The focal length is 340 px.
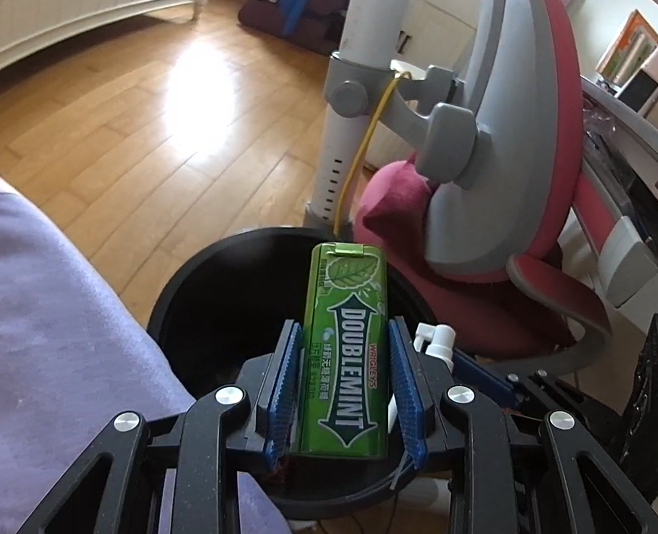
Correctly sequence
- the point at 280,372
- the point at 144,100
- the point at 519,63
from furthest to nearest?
1. the point at 144,100
2. the point at 519,63
3. the point at 280,372

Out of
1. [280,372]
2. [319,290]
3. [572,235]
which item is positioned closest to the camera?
[280,372]

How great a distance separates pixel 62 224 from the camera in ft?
2.181

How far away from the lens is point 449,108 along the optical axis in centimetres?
32.7

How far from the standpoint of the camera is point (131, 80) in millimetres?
1120

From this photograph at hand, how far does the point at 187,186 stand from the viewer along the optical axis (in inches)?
35.72

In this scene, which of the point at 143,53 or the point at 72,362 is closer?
the point at 72,362

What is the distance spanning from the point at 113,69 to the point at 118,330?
1.617 metres

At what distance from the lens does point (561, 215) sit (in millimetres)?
281

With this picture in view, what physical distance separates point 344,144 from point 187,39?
1.781 m

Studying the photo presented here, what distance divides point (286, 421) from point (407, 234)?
392mm

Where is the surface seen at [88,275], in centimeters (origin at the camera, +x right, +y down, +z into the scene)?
(-11.4, 0.5, 13.3)

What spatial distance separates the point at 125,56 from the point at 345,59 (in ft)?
4.987

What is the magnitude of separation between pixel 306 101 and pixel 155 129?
2.545 ft

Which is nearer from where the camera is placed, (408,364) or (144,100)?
(408,364)

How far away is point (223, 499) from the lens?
0.052 meters

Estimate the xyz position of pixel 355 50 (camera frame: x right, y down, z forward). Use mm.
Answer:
(33, -284, 384)

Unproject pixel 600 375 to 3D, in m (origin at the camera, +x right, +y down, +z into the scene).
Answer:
(0.545, 0.229, 0.505)

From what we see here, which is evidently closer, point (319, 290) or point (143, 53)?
point (319, 290)

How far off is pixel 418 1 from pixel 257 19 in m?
1.116

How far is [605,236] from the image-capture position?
0.654ft

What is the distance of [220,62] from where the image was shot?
1474 mm

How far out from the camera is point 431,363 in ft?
0.306
